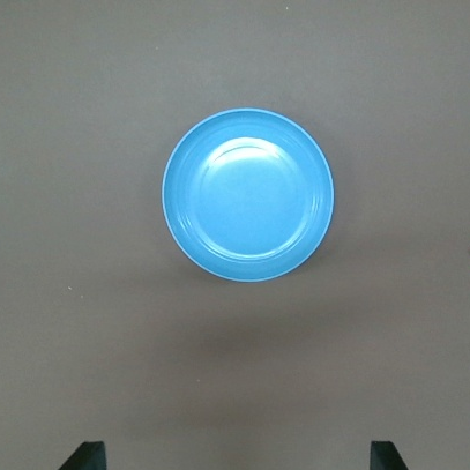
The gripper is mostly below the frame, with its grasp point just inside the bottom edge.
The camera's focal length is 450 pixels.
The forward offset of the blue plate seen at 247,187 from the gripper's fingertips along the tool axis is 15 inches.
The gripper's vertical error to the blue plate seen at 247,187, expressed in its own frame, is 6 inches up.
